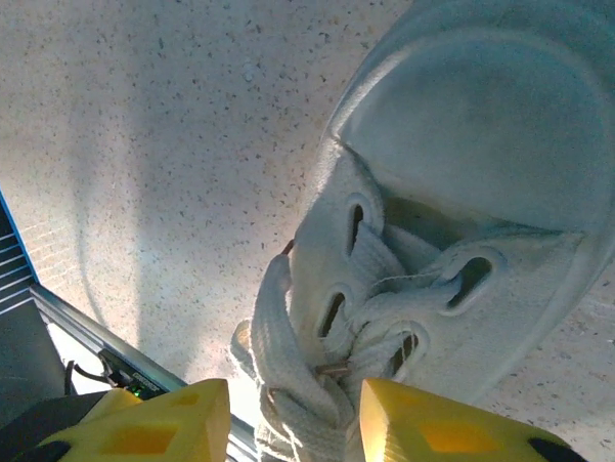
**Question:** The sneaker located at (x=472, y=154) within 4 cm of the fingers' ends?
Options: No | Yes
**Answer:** No

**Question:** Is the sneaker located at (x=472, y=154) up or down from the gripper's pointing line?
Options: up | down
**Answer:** up

